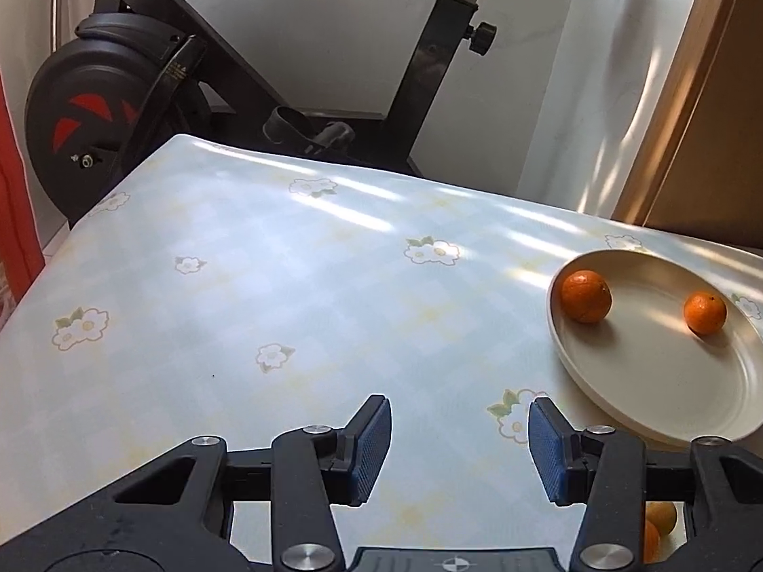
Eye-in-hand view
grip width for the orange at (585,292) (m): 0.04
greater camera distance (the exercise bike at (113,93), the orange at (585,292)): exercise bike
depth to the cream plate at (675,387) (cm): 35
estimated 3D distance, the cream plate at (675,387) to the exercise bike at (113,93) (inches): 38
